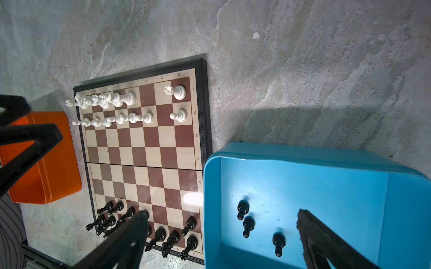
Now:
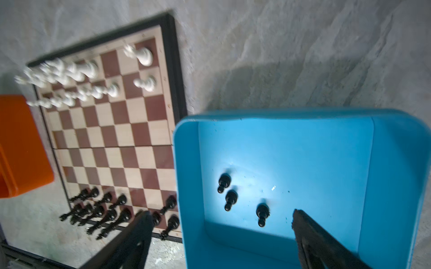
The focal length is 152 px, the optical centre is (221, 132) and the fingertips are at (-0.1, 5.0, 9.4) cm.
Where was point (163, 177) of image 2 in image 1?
[185, 198]
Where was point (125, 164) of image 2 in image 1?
[151, 182]
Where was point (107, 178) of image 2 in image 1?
[133, 194]
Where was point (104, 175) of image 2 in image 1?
[130, 191]
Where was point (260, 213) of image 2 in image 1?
[276, 242]
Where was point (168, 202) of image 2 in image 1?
[189, 223]
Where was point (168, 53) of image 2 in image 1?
[200, 91]
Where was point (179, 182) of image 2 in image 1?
[205, 208]
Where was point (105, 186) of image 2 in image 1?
[130, 201]
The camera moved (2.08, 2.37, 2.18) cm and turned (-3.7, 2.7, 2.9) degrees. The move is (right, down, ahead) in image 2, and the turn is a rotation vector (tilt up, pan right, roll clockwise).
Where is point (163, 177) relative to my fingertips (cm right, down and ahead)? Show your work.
In image 1: (185, 198)
Lens distortion: small
With the camera's turn undone = (185, 198) rotated by (3.7, -2.7, -2.9) degrees = (181, 189)
Parallax in x = 181 - 163 = 18 px
Pixels from centre = 181 - 221 = -40 px
Depth = (focal length * move right - pixels from centre * move ahead) / parallax = (152 * 2.08 - (-40) * 2.18) / 18 = (316.16 - (-87.2)) / 18 = 403.36 / 18 = 22.4 cm
Right of the camera: about -8.6 cm
Down from the camera: about 6.2 cm
Offset = (right, down, depth) - fingertips = (-8.6, 6.2, 22.4) - (-0.1, 5.0, 9.4) = (-8.5, 1.2, 13.0) cm
Is that point where the fingertips would close? no
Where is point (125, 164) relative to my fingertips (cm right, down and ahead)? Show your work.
In image 1: (151, 182)
Lens distortion: small
With the camera's turn undone = (151, 182) rotated by (3.7, -2.7, -2.9) degrees = (146, 176)
Parallax in x = 146 - 125 = 21 px
Pixels from centre = 146 - 221 = -75 px
Depth = (focal length * move right - pixels from centre * move ahead) / parallax = (152 * 2.08 - (-75) * 2.18) / 21 = (316.16 - (-163.5)) / 21 = 479.66 / 21 = 22.8 cm
Right of the camera: about -14.4 cm
Down from the camera: about 4.5 cm
Offset = (right, down, depth) - fingertips = (-14.4, 4.5, 22.8) - (-0.1, 5.0, 9.4) = (-14.3, -0.5, 13.4) cm
Is that point where the fingertips would close? no
